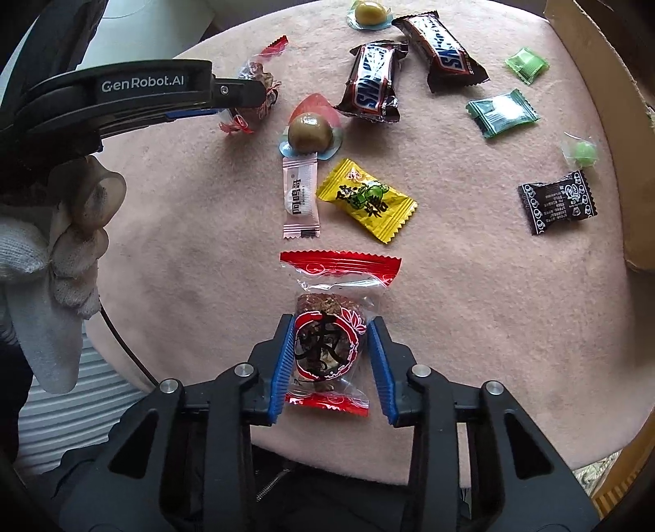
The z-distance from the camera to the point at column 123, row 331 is 208 millimetres.
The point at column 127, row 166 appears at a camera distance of 228 millimetres.
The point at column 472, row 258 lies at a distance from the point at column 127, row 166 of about 368 millimetres.
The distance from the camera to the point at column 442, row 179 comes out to 123 millimetres.
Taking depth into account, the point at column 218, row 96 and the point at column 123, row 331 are 266 millimetres apart.
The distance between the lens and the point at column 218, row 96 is 103 millimetres.
